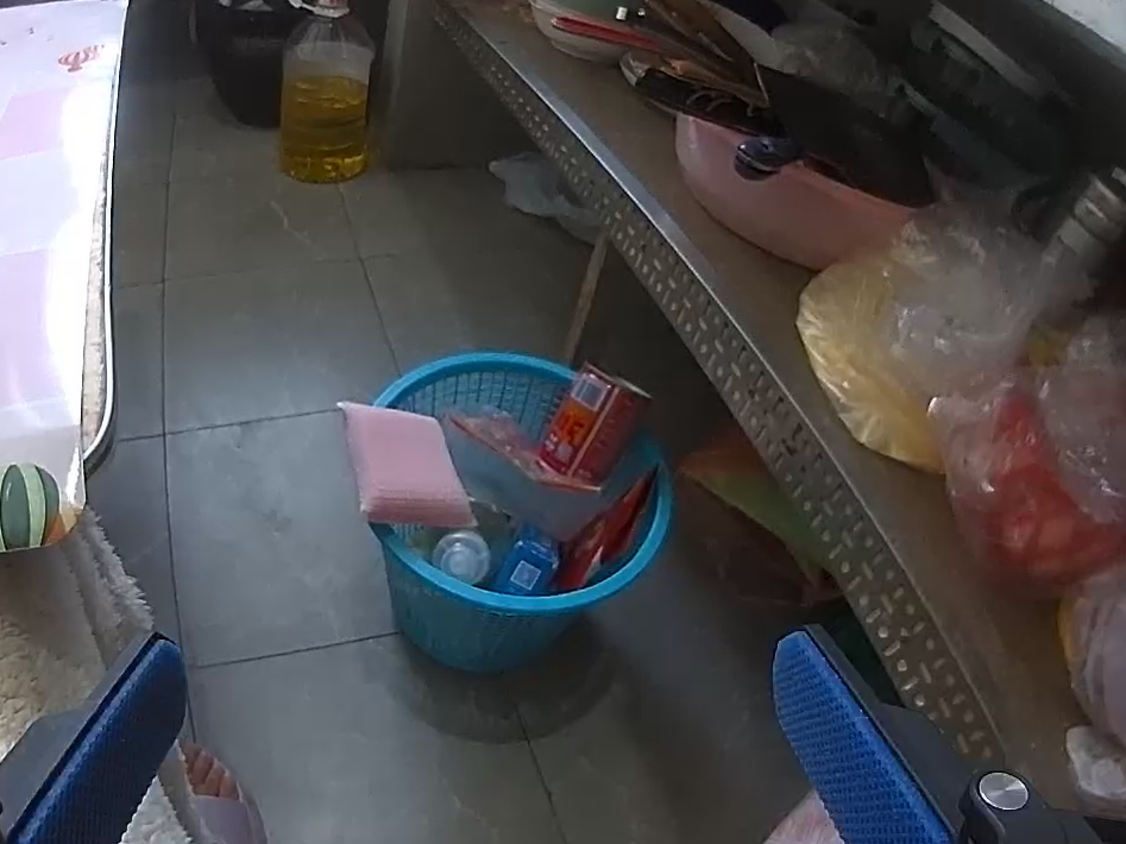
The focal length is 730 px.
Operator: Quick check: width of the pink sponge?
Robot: 3.0 inches.
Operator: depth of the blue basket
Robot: 23.6 inches.
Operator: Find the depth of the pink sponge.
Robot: 21.2 inches.
